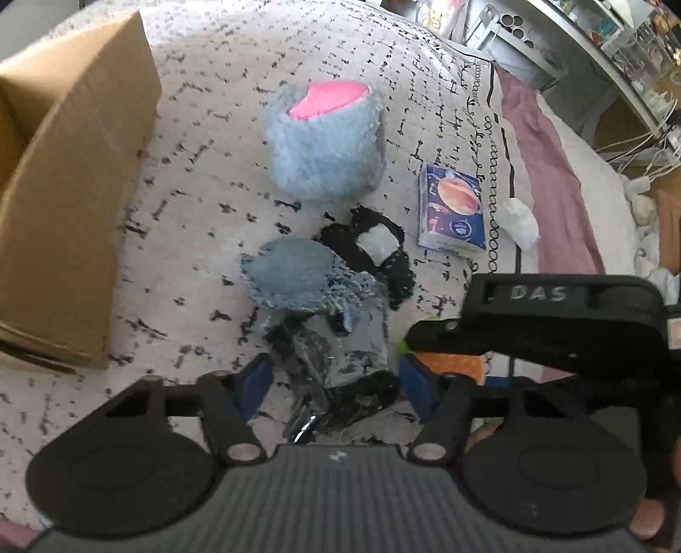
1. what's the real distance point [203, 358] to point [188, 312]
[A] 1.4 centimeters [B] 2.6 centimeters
B
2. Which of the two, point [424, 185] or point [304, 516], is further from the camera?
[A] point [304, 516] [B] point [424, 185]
B
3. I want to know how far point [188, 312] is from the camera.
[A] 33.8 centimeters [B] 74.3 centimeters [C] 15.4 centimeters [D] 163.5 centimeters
C
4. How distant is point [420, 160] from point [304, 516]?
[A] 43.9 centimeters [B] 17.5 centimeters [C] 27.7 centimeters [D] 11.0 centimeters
C
